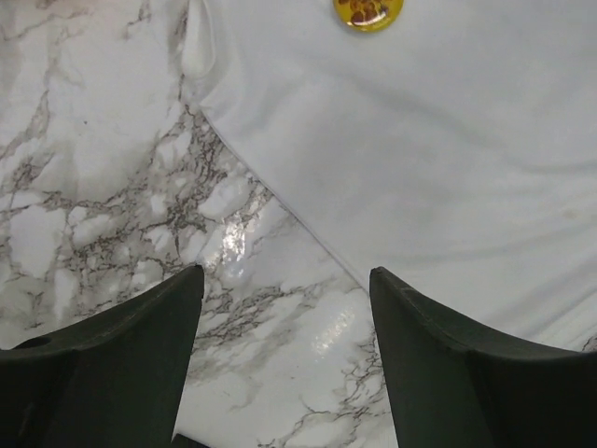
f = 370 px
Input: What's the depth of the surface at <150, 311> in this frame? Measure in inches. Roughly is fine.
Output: Roughly 4 inches
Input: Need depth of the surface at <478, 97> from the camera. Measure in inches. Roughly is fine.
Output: Roughly 9 inches
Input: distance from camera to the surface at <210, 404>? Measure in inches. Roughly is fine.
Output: Roughly 11 inches
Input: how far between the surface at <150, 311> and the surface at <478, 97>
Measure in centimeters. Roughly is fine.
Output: Roughly 23 centimeters
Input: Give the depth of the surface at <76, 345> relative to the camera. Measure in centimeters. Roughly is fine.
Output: Roughly 7 centimeters
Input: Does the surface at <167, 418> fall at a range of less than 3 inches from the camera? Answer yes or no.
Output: No
